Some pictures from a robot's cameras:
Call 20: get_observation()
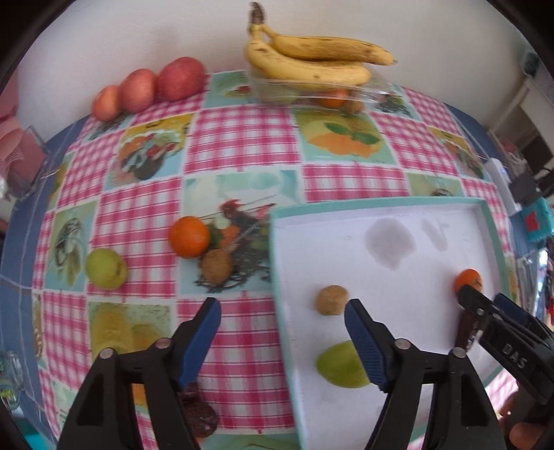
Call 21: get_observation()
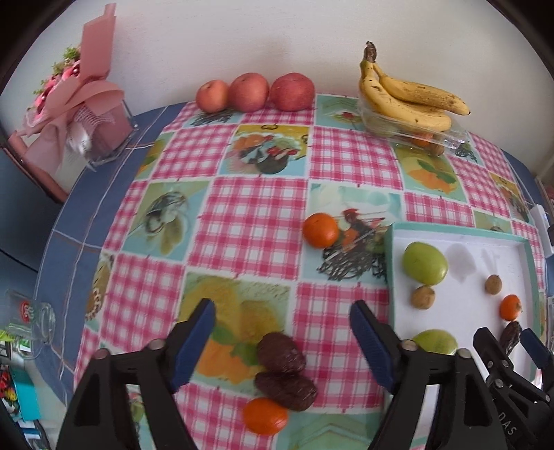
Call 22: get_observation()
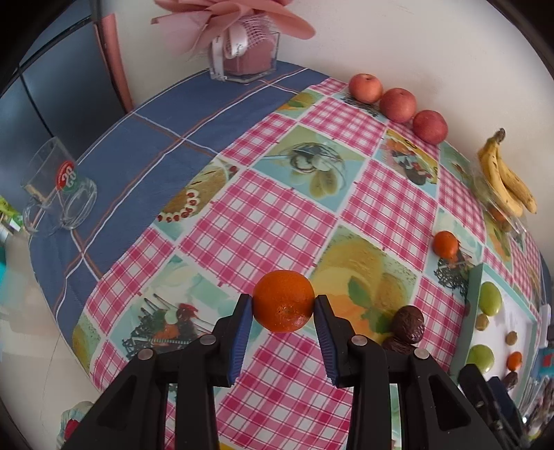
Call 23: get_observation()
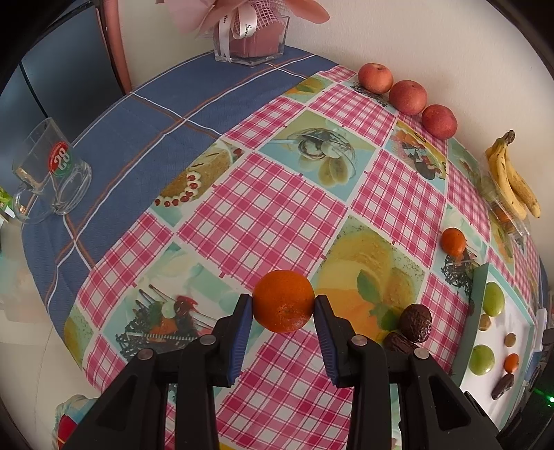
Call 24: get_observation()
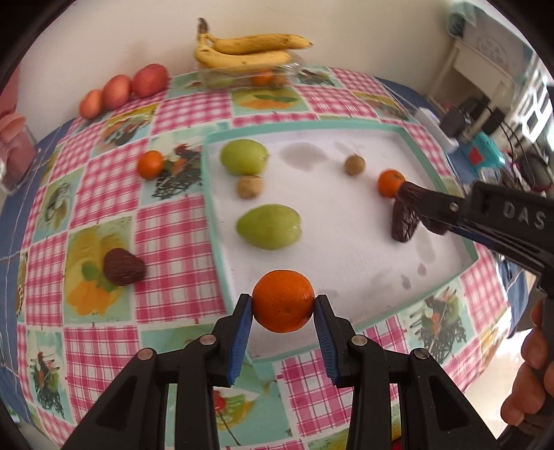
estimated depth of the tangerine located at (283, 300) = 4.5 inches
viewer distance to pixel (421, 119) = 13.1 inches
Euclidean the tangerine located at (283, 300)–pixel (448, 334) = 8.4 inches
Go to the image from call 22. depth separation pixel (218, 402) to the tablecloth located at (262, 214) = 3.3 inches
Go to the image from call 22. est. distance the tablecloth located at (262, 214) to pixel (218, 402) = 7.5 inches
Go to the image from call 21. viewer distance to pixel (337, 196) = 9.4 inches
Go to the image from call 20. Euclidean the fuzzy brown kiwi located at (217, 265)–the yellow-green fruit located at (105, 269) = 4.2 inches
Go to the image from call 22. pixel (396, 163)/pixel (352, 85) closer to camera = pixel (396, 163)
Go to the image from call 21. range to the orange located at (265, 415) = 5.2 inches
